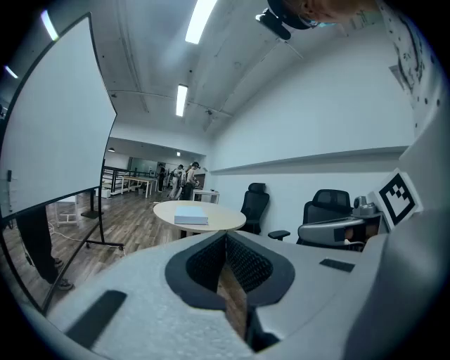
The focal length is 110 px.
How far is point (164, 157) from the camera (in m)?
5.20
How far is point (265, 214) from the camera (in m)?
1.52
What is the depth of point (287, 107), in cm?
121.5
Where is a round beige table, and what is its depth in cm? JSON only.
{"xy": [228, 220], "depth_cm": 94.8}
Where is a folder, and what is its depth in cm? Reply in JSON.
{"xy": [191, 219], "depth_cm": 72.2}
